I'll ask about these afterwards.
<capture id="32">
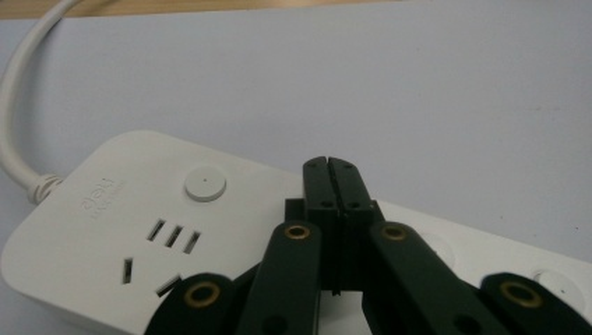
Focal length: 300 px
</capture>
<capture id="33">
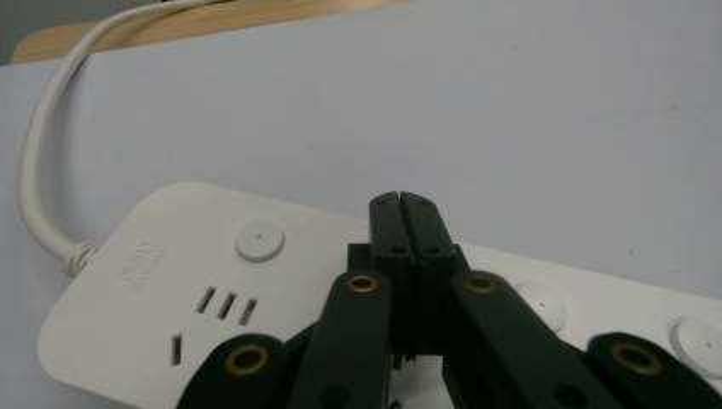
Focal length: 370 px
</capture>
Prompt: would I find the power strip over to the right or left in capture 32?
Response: left

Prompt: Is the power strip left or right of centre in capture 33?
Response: left

